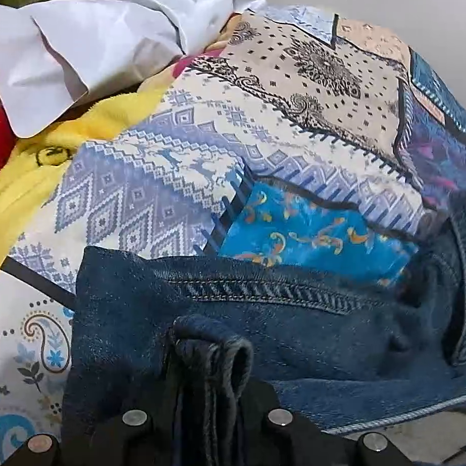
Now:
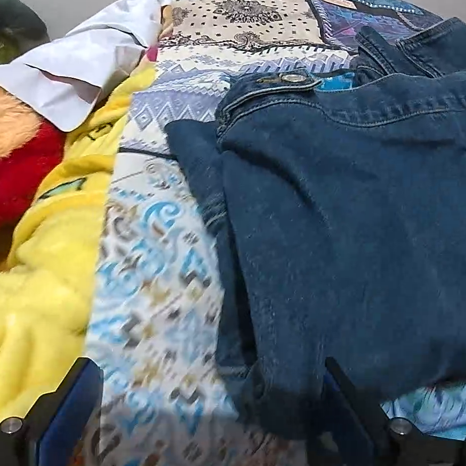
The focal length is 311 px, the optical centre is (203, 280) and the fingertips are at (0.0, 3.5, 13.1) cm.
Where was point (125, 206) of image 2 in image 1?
out of view
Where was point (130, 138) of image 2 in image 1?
[32, 240]
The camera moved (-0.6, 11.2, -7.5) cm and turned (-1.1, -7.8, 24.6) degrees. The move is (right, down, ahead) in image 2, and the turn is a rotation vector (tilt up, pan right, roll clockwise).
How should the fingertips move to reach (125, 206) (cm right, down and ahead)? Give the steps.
In image 1: out of view, so can't triangulate
Estimated depth ~ 16.0 cm
Right of the camera ~ -4.2 cm
Down from the camera ~ -4.0 cm
Offset = (right, down, depth) - fingertips = (-4.2, -4.0, 16.0) - (0.0, 3.5, 13.1) = (-4.2, -7.5, 2.9) cm
Between the fingers? no
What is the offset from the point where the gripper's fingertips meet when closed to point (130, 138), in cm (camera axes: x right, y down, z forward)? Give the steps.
In image 1: (32, 240)
Lens distortion: too large to triangulate
Estimated depth ~ 20.5 cm
Right of the camera ~ -5.4 cm
Down from the camera ~ -10.4 cm
Offset = (right, down, depth) - fingertips = (-5.4, -10.4, 20.5) - (0.0, 3.5, 13.1) = (-5.4, -13.9, 7.4) cm
Between the fingers? no
